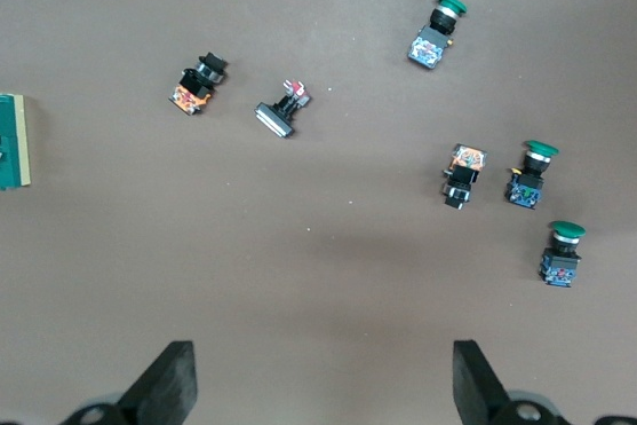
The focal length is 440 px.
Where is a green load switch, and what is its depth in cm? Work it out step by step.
Location: (6, 162)
Edge pixels: (6, 94), (6, 188)
Size in the image = 188 - 94 = 94 px
Physical size ~ 12.2 cm
Depth = focal length * physical size / size in the image = 440 * 12.2 / 94 = 57.1 cm
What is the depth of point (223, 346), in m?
0.642
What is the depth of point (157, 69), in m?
0.559
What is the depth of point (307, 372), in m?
0.642
